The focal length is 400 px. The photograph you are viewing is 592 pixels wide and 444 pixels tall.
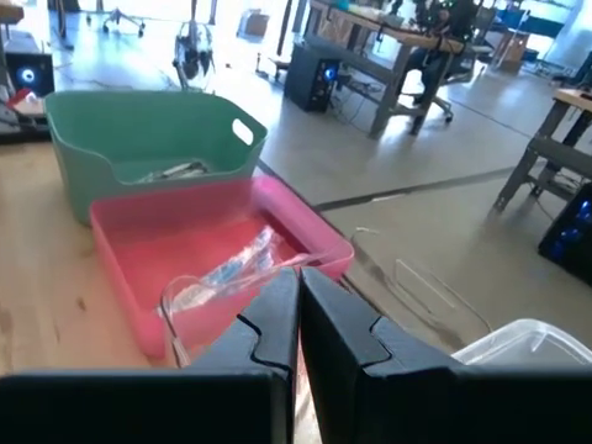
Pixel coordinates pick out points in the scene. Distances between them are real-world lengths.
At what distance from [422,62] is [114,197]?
3531 mm

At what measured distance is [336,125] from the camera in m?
3.511

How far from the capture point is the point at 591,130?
3159 millimetres

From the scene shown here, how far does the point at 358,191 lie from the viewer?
2.599 m

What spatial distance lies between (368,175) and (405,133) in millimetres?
1116

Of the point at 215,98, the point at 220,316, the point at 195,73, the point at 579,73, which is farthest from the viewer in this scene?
the point at 579,73

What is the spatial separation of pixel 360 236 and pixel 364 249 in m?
0.111

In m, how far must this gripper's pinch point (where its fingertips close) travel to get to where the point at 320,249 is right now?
0.403

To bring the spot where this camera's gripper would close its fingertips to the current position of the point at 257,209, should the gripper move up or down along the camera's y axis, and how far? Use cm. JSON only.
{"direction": "up", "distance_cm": 3.7}

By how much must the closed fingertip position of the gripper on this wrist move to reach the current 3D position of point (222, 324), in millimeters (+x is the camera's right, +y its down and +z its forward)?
(-76, 84, 285)

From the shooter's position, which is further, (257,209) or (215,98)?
(215,98)

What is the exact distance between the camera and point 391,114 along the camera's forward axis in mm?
3484

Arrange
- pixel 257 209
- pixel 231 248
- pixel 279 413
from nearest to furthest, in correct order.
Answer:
pixel 279 413 < pixel 231 248 < pixel 257 209

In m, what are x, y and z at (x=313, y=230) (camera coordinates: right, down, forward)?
(0.022, 0.010, 0.521)

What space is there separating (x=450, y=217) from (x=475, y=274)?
53.5 cm

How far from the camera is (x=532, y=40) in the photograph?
5357 millimetres

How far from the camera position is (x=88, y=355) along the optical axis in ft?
1.147

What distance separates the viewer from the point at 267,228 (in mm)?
518

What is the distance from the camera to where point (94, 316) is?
1.263 ft

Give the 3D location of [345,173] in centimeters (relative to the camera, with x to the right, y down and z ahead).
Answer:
(33.7, -33.4, 278.4)

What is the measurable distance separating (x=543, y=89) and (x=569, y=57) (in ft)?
1.435

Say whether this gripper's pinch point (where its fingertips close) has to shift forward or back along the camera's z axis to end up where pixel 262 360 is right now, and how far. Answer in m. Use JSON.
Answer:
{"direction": "back", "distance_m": 0.050}

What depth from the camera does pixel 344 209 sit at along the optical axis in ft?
7.846

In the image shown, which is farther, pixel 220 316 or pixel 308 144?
pixel 308 144

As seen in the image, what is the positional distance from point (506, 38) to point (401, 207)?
4.202 metres

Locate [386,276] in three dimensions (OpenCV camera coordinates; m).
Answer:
(0.430, 0.262, 1.963)
